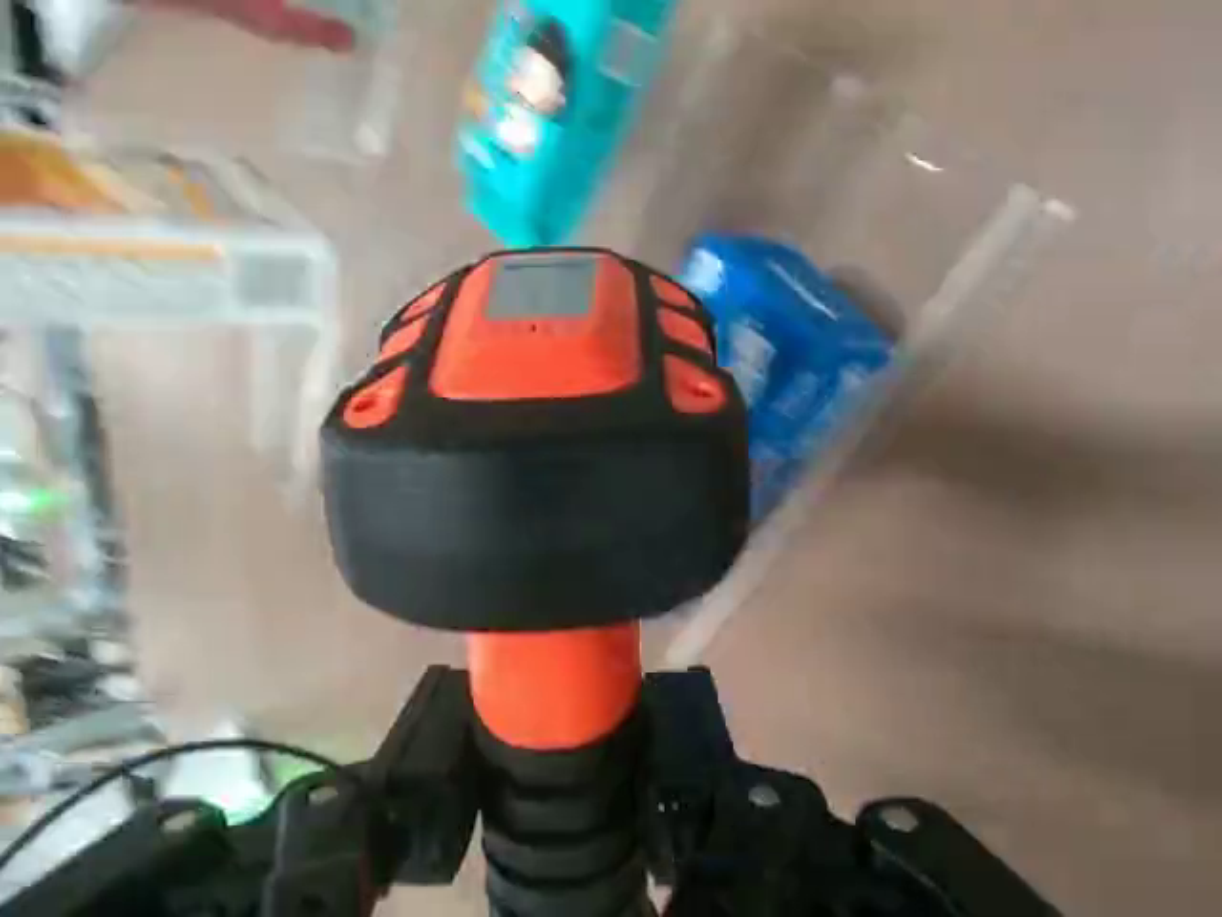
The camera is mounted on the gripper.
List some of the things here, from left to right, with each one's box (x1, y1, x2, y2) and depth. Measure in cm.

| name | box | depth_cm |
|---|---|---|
| white box | [0, 128, 336, 325] | 25.0 |
| clear plastic bin | [71, 0, 412, 162] | 75.1 |
| red object | [430, 256, 642, 401] | 9.6 |
| teal package | [456, 0, 678, 248] | 23.1 |
| red object | [468, 621, 642, 751] | 10.7 |
| clear plastic bin | [586, 19, 1075, 667] | 31.2 |
| blue package | [680, 235, 894, 522] | 24.5 |

